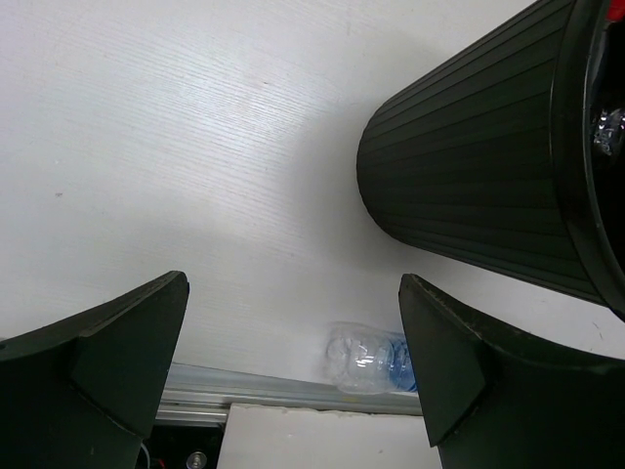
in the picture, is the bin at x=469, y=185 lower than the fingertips No.
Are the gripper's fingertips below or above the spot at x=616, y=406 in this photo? The gripper's fingertips appear above the spot at x=616, y=406 in the photo.
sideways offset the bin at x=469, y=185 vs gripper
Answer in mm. Something like 110 mm right.
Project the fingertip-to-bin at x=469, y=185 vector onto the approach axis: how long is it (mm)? Roughly 100 mm.
